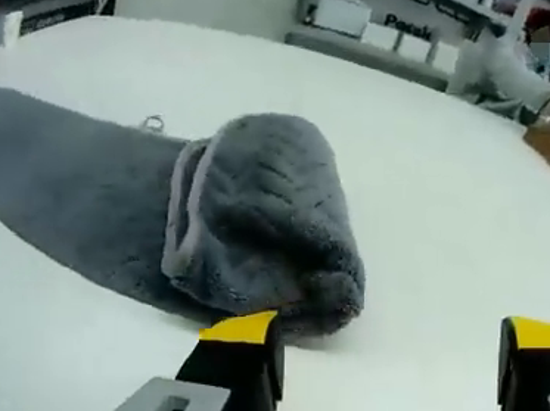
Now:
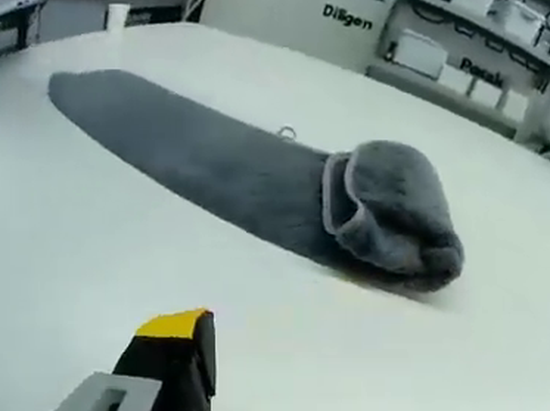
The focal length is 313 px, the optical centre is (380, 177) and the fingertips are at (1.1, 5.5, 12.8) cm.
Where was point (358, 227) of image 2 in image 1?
[191, 259]
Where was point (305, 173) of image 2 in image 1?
[156, 176]
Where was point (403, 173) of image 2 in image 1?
[272, 157]
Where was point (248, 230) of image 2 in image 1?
[79, 271]
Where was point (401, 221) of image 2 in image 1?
[266, 234]
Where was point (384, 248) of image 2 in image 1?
[233, 284]
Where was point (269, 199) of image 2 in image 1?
[106, 222]
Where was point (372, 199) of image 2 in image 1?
[225, 204]
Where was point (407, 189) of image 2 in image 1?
[275, 182]
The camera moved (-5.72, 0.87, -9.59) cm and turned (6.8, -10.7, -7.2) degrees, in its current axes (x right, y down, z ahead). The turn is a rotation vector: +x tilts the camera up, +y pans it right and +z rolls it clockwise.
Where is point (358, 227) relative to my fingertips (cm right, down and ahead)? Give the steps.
Same point in image 1: (191, 259)
Lens distortion: too large to triangulate
Depth by eye ≈ 23.3 cm
Right of the camera = (x − centre x) × depth / focal length = (358 − 380) × 23.3 / 313 = -1.6 cm
Down from the camera = (y − centre y) × depth / focal length = (227 − 177) × 23.3 / 313 = 3.7 cm
From the fingertips = (right, down, depth) − fingertips = (-1.6, 3.7, 23.3) − (1.1, 5.5, 12.8) = (-2.7, -1.8, 10.5) cm
Would closing now pinch that exact spot? no
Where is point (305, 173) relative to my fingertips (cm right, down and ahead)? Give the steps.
Same point in image 1: (156, 176)
Lens distortion: too large to triangulate
Depth by eye ≈ 33.6 cm
Right of the camera ≈ -8.2 cm
Down from the camera ≈ -0.5 cm
From the fingertips = (right, down, depth) − fingertips = (-8.2, -0.5, 33.6) − (1.1, 5.5, 12.8) = (-9.3, -6.0, 20.8) cm
Would closing now pinch that exact spot? no
